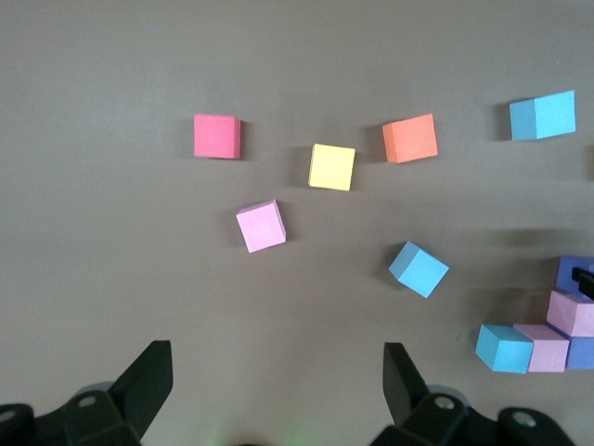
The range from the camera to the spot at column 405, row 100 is 22.9 inches.
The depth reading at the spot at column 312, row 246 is 24.6 inches.
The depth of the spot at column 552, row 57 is 22.6 inches.
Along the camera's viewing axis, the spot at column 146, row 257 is 24.5 inches out.
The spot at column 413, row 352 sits 26.5 inches from the camera.
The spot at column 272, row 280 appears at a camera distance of 25.0 inches.
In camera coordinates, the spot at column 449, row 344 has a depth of 26.4 inches.
